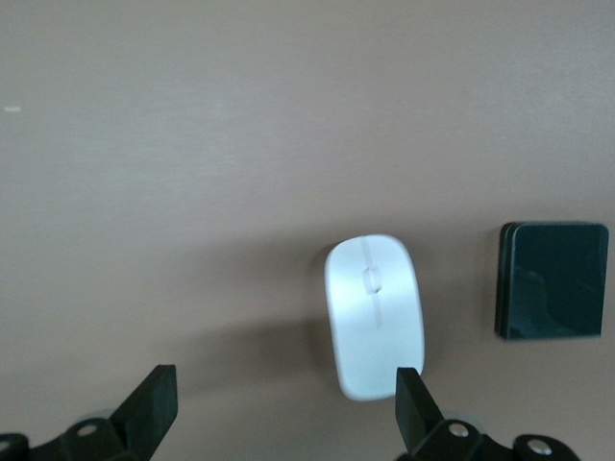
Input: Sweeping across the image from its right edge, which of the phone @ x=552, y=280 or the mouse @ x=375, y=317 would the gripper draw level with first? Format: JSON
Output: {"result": "the phone"}
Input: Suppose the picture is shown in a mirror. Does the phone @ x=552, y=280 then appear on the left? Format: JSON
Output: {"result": "yes"}
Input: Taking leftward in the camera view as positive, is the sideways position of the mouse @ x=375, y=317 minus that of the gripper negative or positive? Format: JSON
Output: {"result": "negative"}
